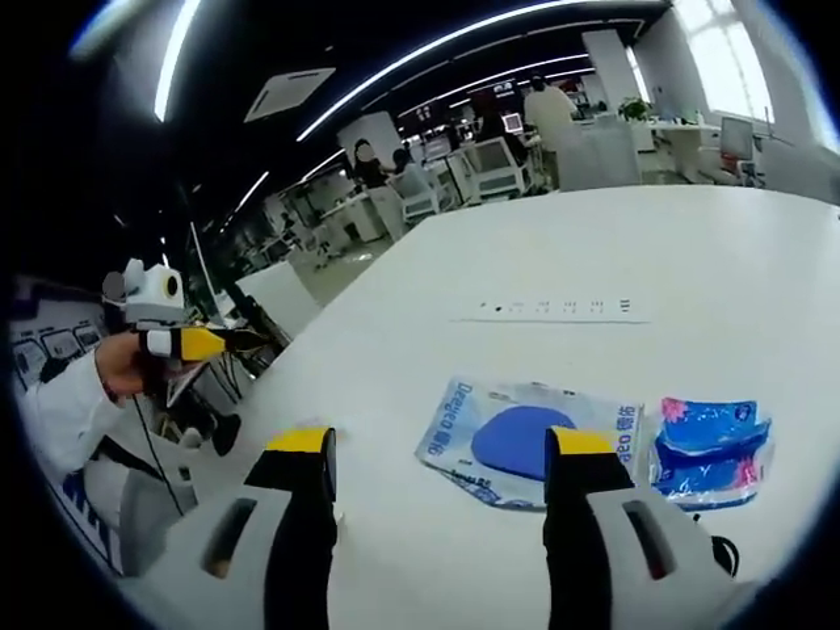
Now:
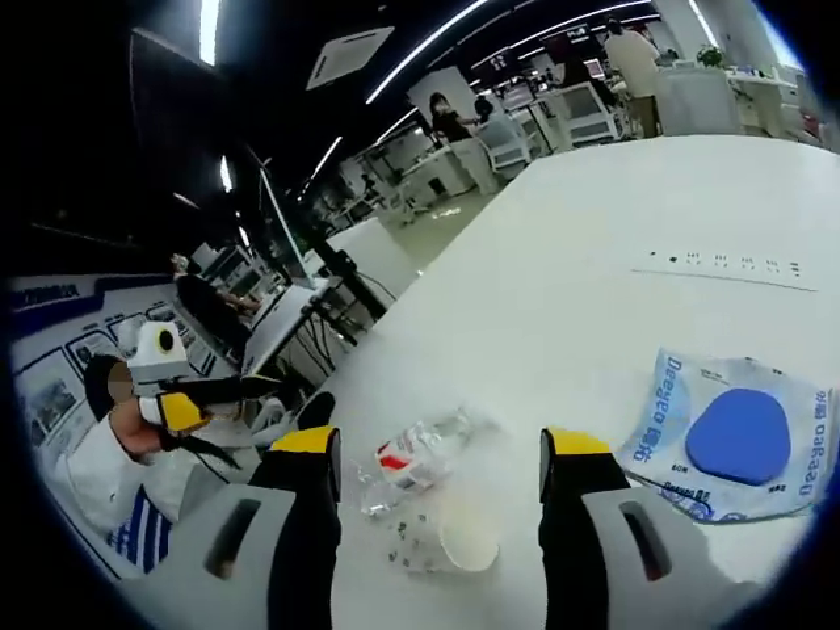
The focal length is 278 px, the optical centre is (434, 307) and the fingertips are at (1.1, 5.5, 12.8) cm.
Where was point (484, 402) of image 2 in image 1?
[342, 416]
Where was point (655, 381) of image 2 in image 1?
[444, 399]
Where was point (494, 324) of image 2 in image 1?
[355, 361]
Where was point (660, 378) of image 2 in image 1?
[449, 397]
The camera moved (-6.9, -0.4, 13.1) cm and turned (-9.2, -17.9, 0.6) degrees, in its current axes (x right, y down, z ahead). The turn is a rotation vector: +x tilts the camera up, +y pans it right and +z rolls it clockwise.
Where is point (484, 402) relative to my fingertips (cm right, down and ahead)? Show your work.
Same point in image 1: (342, 416)
Lens distortion: too large to triangulate
Depth ≈ 28.8 cm
Right of the camera ≈ 5.5 cm
Down from the camera ≈ 10.5 cm
Offset = (right, down, depth) - fingertips = (5.5, 10.5, 28.8) - (1.1, 5.5, 12.8) = (4.4, 5.0, 16.0) cm
If I closed now, would that point be between the fingertips? no
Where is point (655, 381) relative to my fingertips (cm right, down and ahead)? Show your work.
Same point in image 1: (444, 399)
Lens distortion: too large to triangulate
Depth ≈ 16.1 cm
Right of the camera ≈ 17.4 cm
Down from the camera ≈ 5.8 cm
Offset = (right, down, depth) - fingertips = (17.4, 5.8, 16.1) - (1.1, 5.5, 12.8) = (16.3, 0.3, 3.3) cm
If I closed now, would that point be between the fingertips? no
